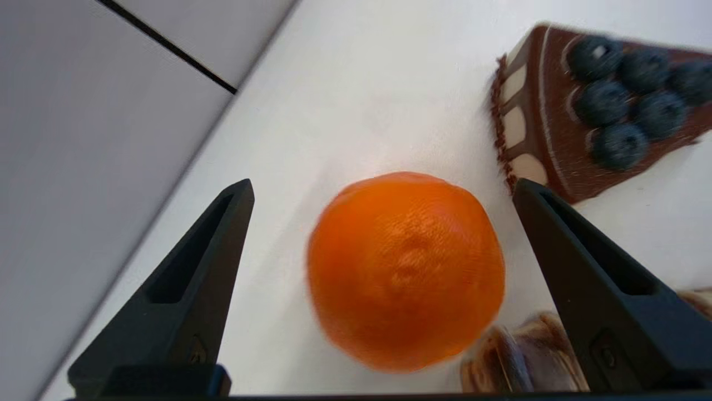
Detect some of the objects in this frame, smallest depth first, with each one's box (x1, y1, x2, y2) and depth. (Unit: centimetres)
1. orange fruit: [307, 172, 505, 373]; 10.9 cm
2. chocolate cake slice: [491, 25, 712, 203]; 12.8 cm
3. brown pastry: [461, 288, 712, 394]; 14.1 cm

